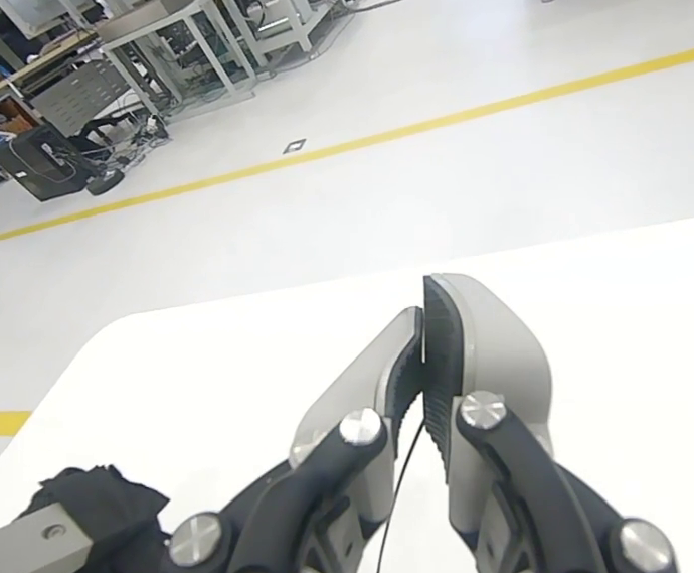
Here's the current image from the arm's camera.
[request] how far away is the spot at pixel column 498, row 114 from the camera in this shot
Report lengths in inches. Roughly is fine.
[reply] roughly 74 inches
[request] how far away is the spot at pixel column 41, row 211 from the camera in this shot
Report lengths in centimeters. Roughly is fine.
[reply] roughly 354 centimeters
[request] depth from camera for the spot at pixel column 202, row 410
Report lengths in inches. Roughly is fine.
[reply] roughly 16 inches
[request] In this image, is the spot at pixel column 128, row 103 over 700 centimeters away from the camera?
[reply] no
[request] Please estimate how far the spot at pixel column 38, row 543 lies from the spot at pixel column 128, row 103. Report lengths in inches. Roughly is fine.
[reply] roughly 181 inches
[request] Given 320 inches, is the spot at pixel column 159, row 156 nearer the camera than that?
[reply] yes
